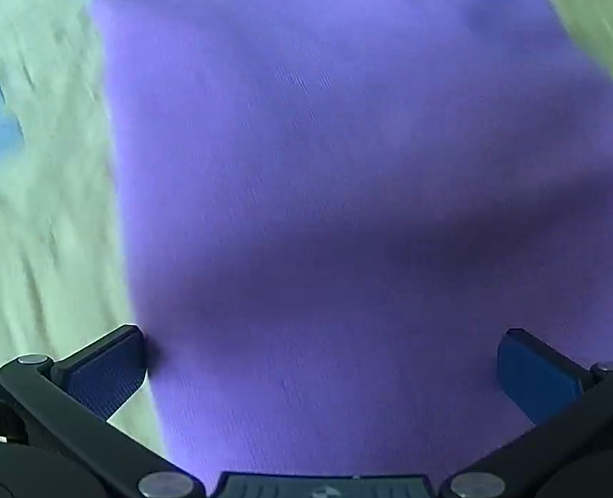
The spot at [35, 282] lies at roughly eighteen centimetres from the camera.
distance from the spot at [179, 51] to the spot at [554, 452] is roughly twenty-one centimetres
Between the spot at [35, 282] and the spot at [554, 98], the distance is twenty-two centimetres.
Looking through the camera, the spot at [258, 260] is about fourteen centimetres away.
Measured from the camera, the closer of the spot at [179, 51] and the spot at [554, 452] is the spot at [554, 452].
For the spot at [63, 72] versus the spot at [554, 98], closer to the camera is the spot at [554, 98].
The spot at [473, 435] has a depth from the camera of thirteen centimetres.
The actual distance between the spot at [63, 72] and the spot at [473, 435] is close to twenty-five centimetres.
